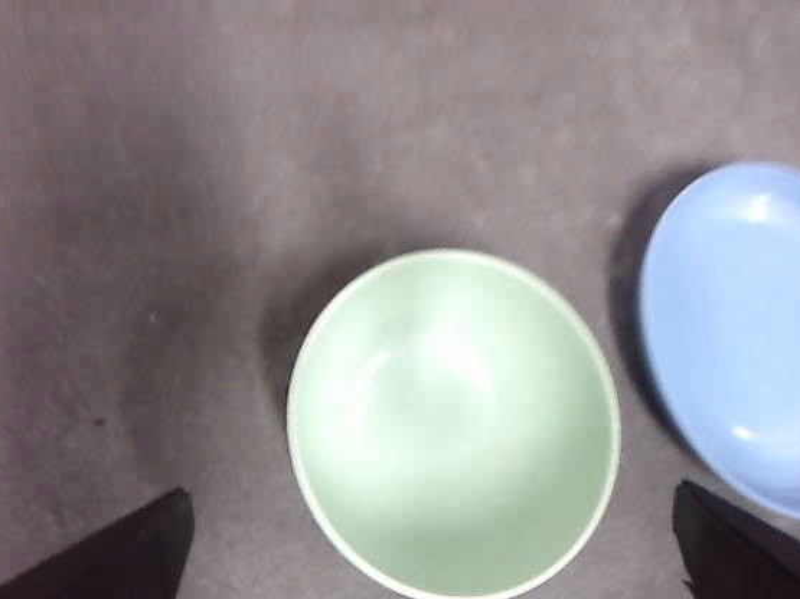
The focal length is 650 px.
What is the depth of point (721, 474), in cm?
32.8
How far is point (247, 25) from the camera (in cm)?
32.3
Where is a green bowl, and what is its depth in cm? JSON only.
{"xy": [456, 428], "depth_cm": 30.3}
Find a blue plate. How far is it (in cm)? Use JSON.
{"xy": [763, 281], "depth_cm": 38.3}
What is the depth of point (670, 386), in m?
0.34
